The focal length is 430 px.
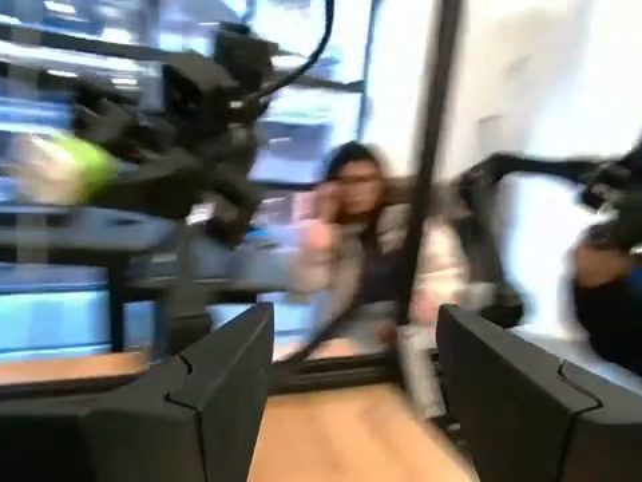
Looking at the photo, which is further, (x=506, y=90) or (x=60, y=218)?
(x=506, y=90)

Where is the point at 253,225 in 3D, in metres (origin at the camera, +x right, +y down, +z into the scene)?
(-0.060, -0.014, 0.384)

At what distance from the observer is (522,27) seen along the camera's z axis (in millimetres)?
3053

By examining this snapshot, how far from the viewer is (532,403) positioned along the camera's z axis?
0.214 ft

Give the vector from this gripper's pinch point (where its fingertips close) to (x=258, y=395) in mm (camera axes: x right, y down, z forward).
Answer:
(-21, 12, -20)

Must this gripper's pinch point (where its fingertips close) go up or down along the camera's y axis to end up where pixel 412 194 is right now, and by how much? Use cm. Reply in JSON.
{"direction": "up", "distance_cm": 9.5}

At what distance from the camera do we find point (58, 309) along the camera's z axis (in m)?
2.621

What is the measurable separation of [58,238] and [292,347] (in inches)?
22.93

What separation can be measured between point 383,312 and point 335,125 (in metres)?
3.069

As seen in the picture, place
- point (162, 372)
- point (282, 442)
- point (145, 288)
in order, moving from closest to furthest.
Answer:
point (162, 372) → point (282, 442) → point (145, 288)

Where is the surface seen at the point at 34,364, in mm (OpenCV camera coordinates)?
(-465, 200, 686)

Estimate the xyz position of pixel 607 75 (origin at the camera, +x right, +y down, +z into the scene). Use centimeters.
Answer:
(201.6, -116.2, 305.8)

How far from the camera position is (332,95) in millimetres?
3603

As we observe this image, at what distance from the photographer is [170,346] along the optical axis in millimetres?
602

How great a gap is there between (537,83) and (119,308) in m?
3.223

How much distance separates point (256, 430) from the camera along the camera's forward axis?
0.090 meters

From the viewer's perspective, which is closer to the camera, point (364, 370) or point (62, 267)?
point (364, 370)

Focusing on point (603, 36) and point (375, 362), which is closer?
point (375, 362)

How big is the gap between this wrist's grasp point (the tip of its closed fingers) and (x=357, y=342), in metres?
0.820

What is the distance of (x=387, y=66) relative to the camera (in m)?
3.361

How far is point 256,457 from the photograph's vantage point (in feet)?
1.853

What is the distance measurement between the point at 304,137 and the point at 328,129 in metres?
0.216

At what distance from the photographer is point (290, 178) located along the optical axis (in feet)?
12.389

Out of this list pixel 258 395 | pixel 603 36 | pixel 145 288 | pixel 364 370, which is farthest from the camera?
pixel 603 36

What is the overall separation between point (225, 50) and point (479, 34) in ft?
10.507

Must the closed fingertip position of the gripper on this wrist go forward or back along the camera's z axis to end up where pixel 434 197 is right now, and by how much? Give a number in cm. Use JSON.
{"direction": "forward", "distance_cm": 59.7}

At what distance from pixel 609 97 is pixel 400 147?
1493mm
